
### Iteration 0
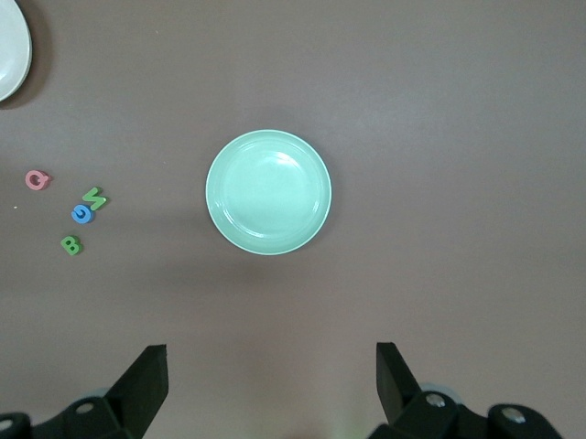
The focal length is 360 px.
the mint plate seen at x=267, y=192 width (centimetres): 20

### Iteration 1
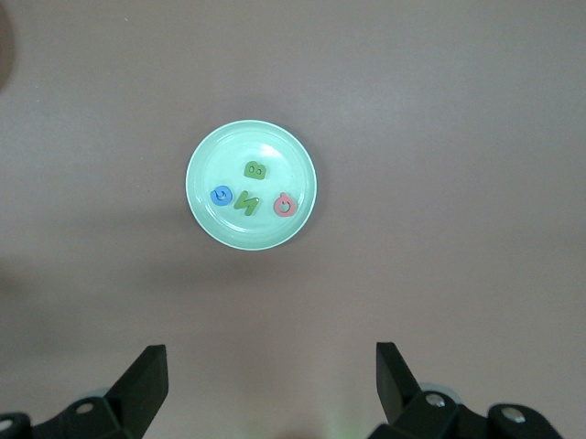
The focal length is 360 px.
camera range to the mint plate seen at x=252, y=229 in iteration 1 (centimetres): 57
